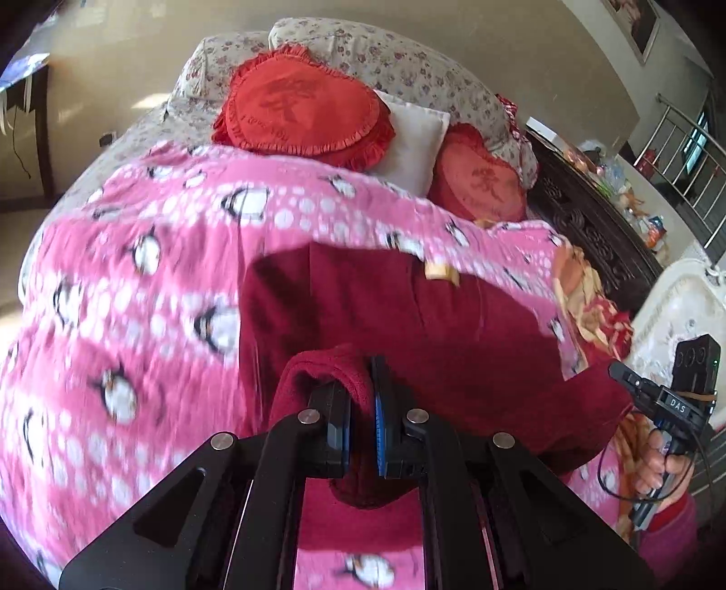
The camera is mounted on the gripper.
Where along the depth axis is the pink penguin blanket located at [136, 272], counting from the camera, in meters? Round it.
The camera is 0.20 meters from the pink penguin blanket located at [136, 272].
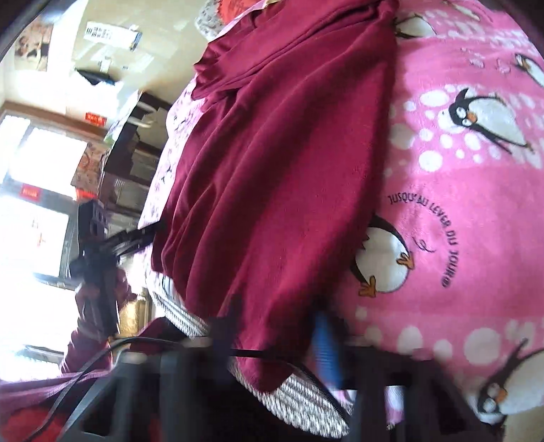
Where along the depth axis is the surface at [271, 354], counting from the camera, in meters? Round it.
The camera is 0.11 meters from the surface at [271, 354].
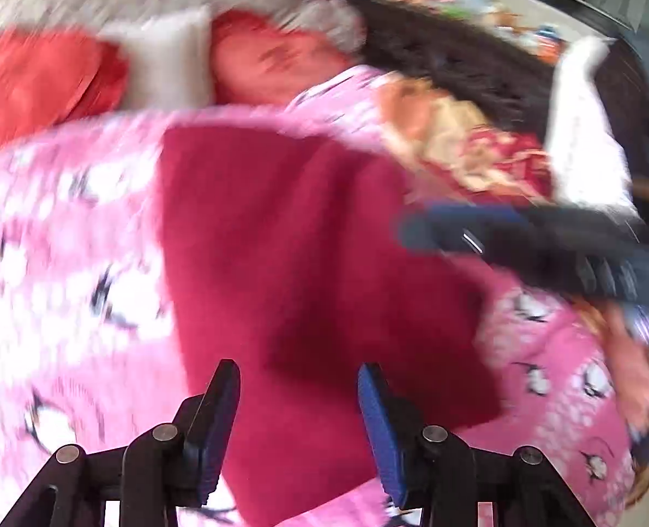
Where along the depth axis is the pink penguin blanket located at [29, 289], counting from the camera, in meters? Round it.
The camera is 0.18 meters from the pink penguin blanket located at [29, 289].
